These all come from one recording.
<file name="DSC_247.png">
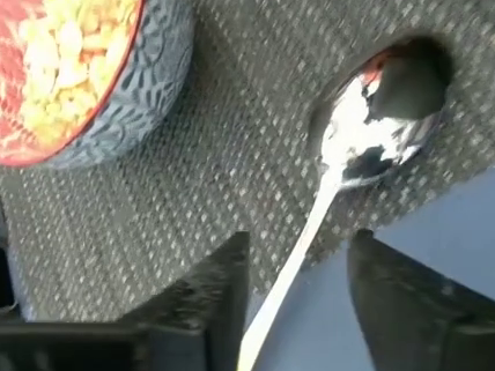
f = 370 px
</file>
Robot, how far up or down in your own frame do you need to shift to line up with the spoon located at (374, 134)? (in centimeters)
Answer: Up by 2.8 centimeters
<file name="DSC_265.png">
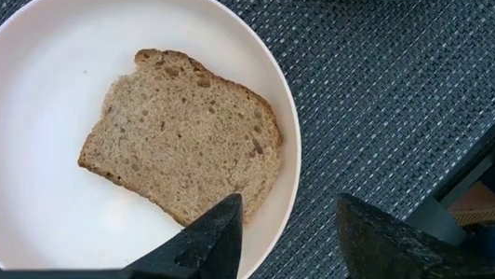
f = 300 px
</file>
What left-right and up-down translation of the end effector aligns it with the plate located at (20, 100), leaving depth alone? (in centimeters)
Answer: Left by 14.9 centimeters and up by 2.9 centimeters
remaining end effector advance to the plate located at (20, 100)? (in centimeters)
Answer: Around 7.3 centimeters
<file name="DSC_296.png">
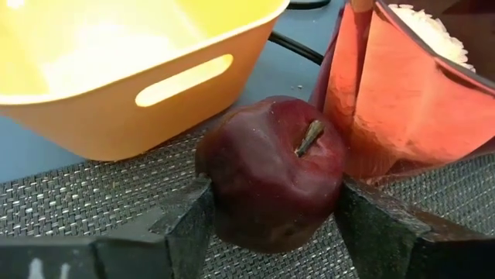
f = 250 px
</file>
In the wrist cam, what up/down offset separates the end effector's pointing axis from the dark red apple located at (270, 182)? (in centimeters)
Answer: Up by 1.4 centimeters
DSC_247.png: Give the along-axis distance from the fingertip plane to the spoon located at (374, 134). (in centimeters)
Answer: Around 1.8 centimeters
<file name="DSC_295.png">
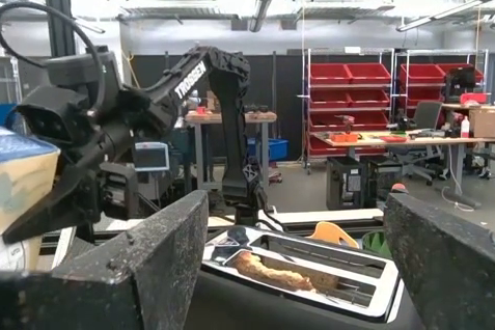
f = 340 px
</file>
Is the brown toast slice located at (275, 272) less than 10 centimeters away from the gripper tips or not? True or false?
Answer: False
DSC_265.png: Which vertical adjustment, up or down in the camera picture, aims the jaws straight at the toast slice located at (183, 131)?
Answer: Up
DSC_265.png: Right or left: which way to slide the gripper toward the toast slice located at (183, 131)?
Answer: Left
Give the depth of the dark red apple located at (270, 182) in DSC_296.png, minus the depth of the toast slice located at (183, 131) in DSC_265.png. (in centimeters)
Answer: -9.1 centimeters
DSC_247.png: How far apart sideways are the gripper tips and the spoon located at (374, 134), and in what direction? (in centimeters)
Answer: Right by 2.5 centimeters
